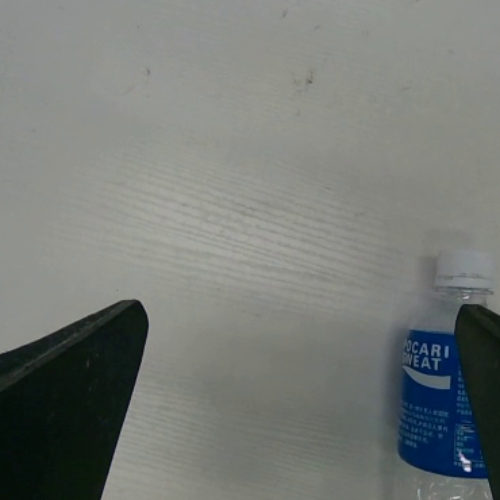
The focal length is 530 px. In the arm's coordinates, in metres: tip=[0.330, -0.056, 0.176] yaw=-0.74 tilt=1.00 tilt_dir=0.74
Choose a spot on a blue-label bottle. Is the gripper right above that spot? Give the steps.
Blue-label bottle: pixel (441, 419)
Where the gripper would land: (272, 311)
Offset right in the picture ≈ 0.080 m
Offset up in the picture ≈ -0.052 m
Picture right, in the arm's axes = (cos(yaw), sin(yaw)) = (cos(-0.74), sin(-0.74)) = (0.738, -0.674)
Picture up, in the arm's axes = (-sin(yaw), cos(yaw)) = (0.674, 0.738)
Move = offset right × picture right + offset up × picture up = 0.080 × (0.738, -0.674) + (-0.052) × (0.674, 0.738) = (0.024, -0.092) m
Goal = tip + move = (0.330, -0.056) + (0.024, -0.092) = (0.354, -0.148) m
Distance to move = √(0.024² + (-0.092)²) = 0.095 m
Lined up (within 0.02 m)? 0.095 ≥ 0.02, so no
